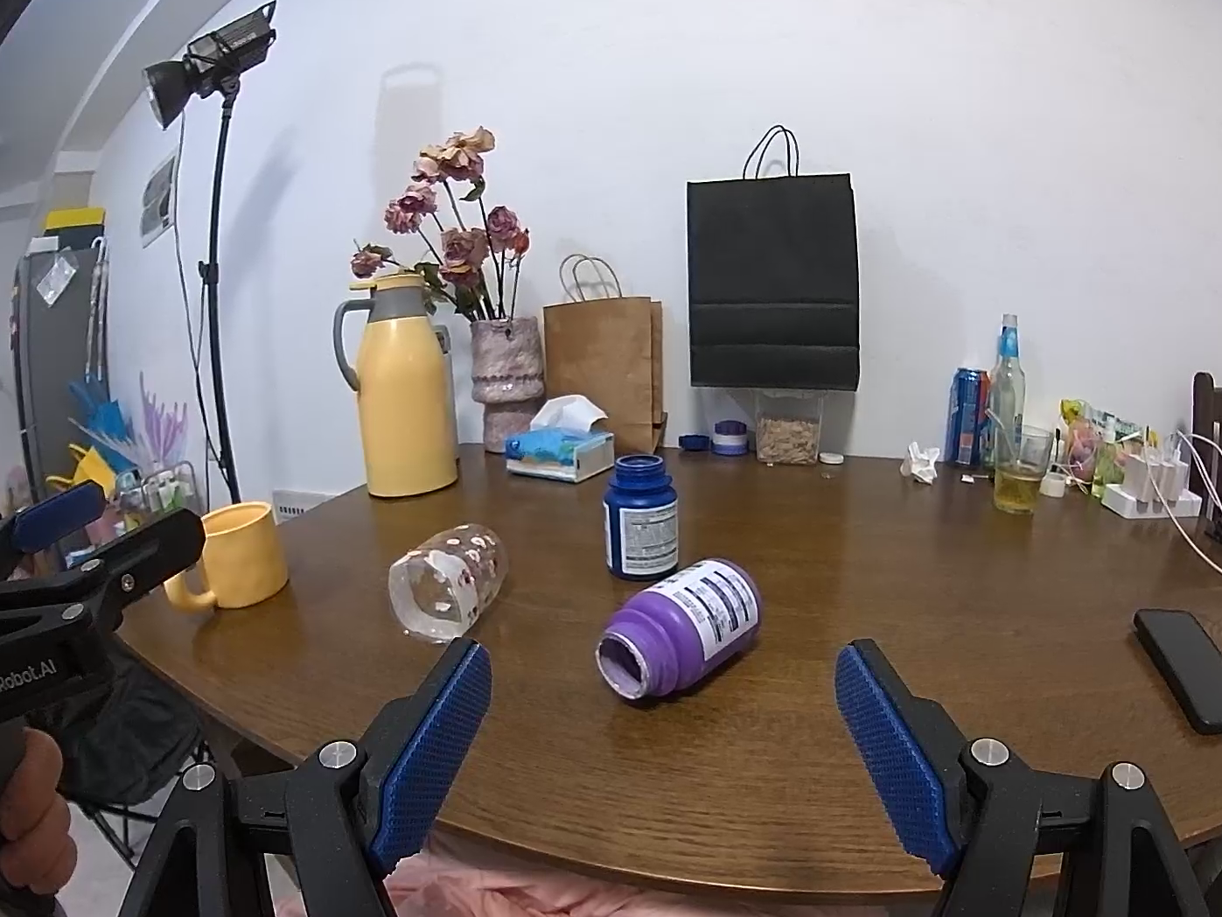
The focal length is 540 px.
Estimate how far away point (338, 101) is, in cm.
87.5
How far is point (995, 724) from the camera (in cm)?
25.3
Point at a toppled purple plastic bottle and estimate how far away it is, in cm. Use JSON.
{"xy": [683, 628], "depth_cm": 29.1}
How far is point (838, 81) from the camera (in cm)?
67.9
